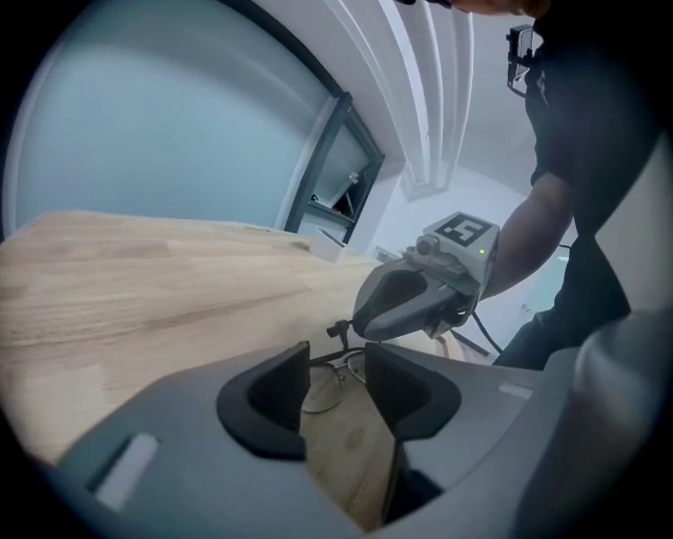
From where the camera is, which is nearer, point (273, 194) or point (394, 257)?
point (273, 194)

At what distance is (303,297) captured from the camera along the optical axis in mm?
272

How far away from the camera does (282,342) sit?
16.3cm

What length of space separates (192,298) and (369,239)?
6.153 ft

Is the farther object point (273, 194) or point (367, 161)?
point (367, 161)

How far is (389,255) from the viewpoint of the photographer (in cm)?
233.3

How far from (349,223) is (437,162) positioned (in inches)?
57.48

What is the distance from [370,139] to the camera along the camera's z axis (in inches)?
53.72

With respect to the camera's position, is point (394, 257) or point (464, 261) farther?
point (394, 257)

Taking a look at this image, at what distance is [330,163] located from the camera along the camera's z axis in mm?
1421

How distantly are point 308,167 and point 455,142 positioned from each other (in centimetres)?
152.4

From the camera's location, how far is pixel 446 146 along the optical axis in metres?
1.63

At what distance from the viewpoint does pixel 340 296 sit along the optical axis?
33.4cm

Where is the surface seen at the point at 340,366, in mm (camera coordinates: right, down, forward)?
(5, 114, 164)

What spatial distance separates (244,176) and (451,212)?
2.94 meters

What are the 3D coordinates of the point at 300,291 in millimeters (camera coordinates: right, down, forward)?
(-66, 44, 286)

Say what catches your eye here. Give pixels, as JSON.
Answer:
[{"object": "glasses", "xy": [321, 391]}]

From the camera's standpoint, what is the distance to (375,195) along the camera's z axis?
5.944 feet
